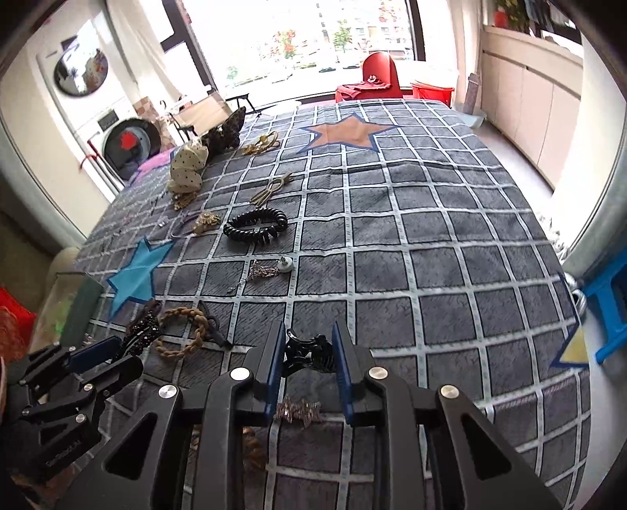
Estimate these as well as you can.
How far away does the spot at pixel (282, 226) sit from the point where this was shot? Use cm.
20.6 cm
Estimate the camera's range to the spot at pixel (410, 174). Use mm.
217 mm
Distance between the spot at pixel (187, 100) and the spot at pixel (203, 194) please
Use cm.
172.6 cm
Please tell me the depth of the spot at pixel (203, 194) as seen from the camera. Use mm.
291 mm
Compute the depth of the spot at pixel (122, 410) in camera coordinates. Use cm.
13.9 cm
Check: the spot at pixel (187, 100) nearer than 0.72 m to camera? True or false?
false
